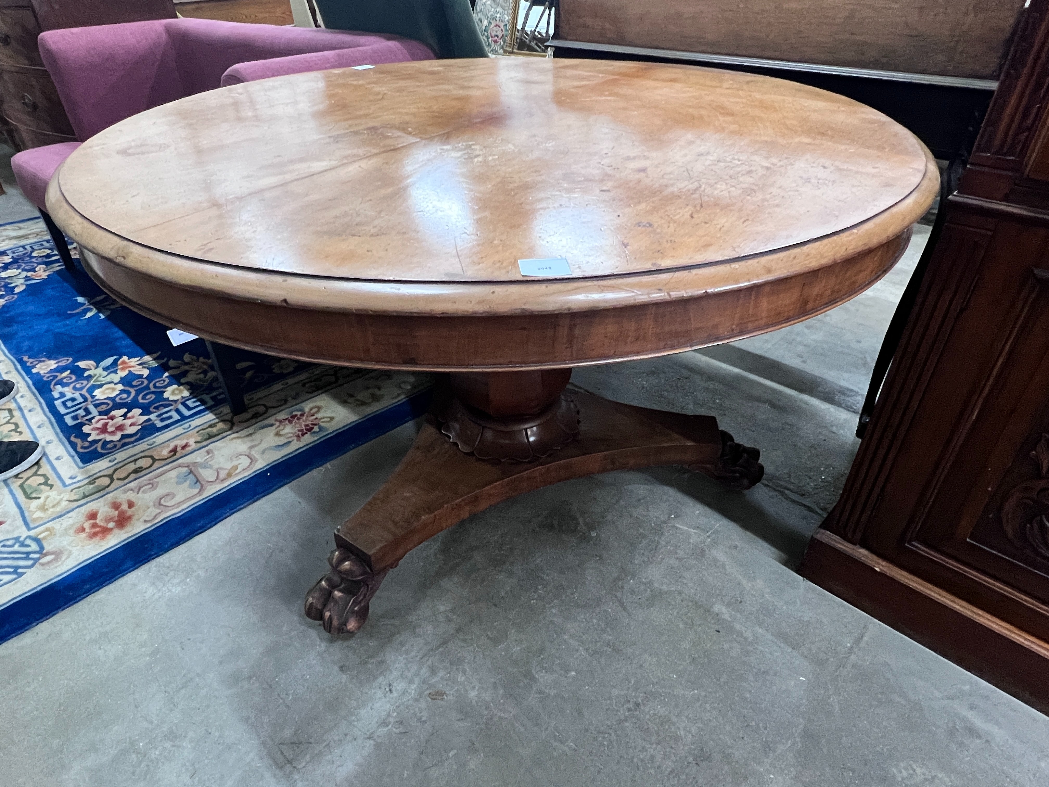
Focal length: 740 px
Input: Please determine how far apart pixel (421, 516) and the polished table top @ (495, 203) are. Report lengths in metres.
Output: 0.65 m
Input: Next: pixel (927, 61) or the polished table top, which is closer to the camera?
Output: The polished table top
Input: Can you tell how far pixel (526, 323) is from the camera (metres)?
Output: 0.78 m
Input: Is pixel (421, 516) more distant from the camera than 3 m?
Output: No
